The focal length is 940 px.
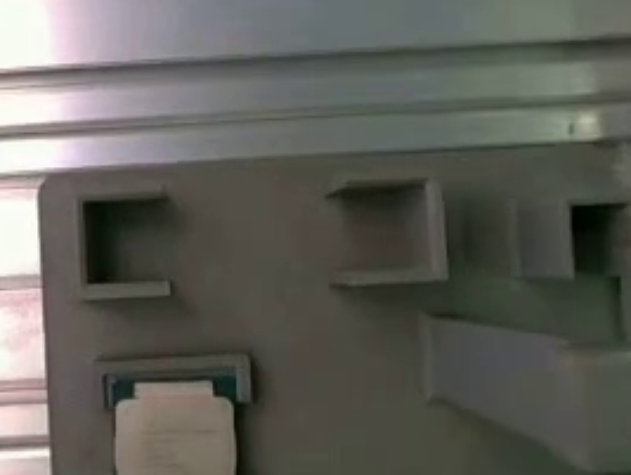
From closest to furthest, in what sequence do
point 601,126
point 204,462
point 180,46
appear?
point 204,462, point 180,46, point 601,126

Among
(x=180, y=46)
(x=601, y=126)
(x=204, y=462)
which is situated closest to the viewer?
(x=204, y=462)

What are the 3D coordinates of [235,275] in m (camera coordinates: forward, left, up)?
(0.355, 0.031, -0.014)

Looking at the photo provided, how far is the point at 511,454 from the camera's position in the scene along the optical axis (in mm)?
373

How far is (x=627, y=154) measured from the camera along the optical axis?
1.278 feet

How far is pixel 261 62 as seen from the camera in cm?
36.6

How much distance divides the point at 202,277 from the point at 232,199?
0.104 feet

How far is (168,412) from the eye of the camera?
334mm

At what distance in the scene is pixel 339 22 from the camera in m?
0.371

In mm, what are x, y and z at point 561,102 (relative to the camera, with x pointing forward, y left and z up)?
(386, -93, 52)

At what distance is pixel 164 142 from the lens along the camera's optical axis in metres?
0.359

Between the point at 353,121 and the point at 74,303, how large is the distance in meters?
0.128

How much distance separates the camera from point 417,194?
338 mm

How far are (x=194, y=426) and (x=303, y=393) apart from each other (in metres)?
0.045

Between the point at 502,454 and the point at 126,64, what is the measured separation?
0.206m

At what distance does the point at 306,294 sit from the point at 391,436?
0.062m

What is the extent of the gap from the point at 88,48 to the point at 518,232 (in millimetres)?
176

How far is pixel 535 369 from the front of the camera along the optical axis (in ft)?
0.848

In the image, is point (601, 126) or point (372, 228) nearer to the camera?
point (372, 228)

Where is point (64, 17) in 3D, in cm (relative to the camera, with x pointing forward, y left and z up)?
(35.2, 9.6, 8.5)

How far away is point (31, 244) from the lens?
1.145 ft

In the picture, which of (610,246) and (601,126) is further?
(601,126)
